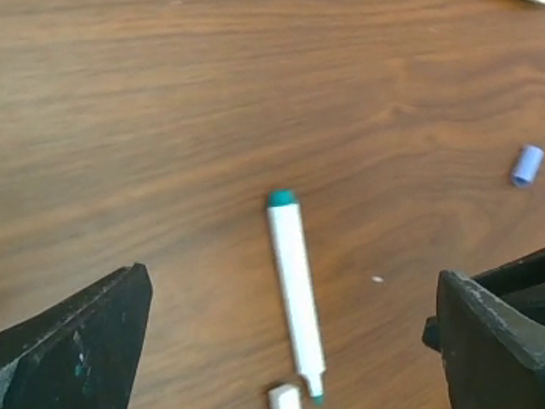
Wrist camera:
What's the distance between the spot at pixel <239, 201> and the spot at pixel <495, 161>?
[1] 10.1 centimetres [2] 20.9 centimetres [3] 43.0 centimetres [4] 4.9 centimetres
2

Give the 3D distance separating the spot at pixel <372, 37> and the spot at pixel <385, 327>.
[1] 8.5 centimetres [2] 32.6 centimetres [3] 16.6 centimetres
3

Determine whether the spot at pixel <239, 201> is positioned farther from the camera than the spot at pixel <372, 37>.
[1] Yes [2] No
2

